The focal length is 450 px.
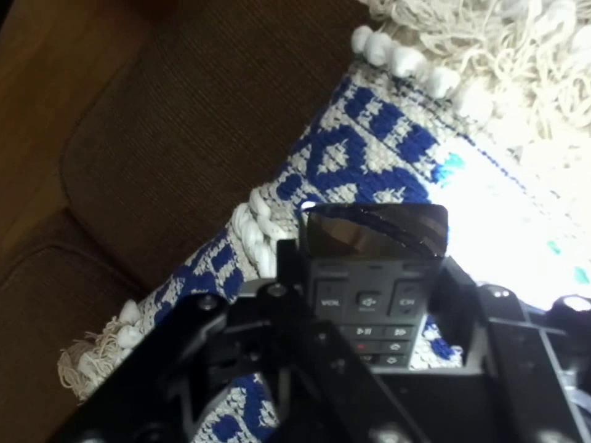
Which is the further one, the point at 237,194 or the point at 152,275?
the point at 152,275

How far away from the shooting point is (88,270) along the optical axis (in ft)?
1.43

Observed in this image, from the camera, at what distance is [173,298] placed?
0.31m

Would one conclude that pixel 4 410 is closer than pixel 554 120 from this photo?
No

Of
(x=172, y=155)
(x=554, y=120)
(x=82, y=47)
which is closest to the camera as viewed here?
(x=554, y=120)

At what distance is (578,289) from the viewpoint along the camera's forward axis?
9.59 inches

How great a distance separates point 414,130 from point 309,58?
0.13m

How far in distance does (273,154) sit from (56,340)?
0.29 m

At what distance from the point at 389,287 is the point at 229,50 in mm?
265

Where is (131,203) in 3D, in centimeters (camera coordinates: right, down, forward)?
(-14.8, -1.6, 40.2)

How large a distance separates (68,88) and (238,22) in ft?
2.36

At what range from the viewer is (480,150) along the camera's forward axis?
0.23 m

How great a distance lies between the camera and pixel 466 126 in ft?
0.76

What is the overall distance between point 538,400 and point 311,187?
19.4 cm

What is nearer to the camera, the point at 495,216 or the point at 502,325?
the point at 502,325

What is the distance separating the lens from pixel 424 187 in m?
0.24

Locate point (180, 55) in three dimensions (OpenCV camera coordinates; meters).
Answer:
(-0.092, -0.132, 0.355)

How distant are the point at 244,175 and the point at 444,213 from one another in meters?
0.24

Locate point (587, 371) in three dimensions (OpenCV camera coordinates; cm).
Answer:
(7.5, 3.9, 12.1)

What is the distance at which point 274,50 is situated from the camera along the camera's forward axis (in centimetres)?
33.7

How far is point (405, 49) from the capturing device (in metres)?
0.23

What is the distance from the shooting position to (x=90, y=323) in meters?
0.44

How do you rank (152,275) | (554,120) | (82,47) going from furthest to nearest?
(82,47) → (152,275) → (554,120)
